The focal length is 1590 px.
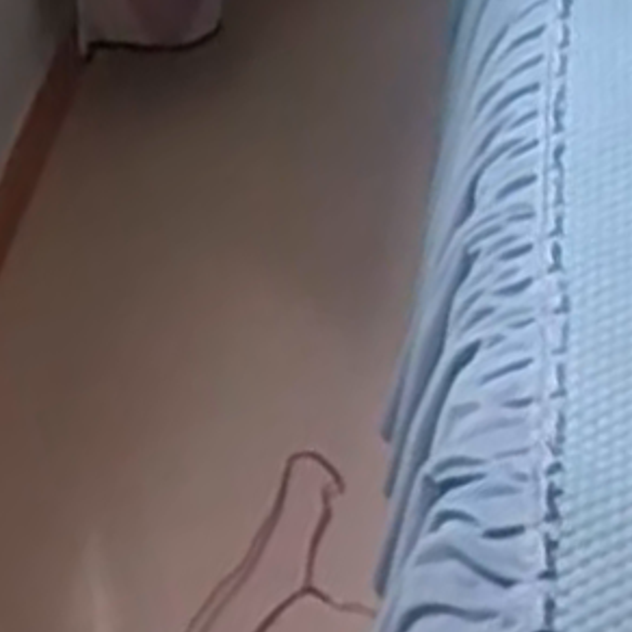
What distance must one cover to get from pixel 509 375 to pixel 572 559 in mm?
145

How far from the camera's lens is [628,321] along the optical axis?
0.88 metres

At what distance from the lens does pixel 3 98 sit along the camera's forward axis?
1500mm

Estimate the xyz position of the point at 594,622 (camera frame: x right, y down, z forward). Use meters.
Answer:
(0.131, 0.145, 0.749)

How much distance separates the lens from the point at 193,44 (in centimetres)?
161.1

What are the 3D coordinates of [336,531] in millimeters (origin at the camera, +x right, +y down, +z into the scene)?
(18, 179, 1336)

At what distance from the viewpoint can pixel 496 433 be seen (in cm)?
85.7

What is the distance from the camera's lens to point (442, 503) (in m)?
0.85

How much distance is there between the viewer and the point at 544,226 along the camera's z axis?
37.04 inches

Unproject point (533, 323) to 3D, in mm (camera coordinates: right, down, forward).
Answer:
(122, 4, 890)

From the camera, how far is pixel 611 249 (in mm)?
916

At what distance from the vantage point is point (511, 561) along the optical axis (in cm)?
78.5

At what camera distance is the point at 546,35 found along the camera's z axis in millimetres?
1067
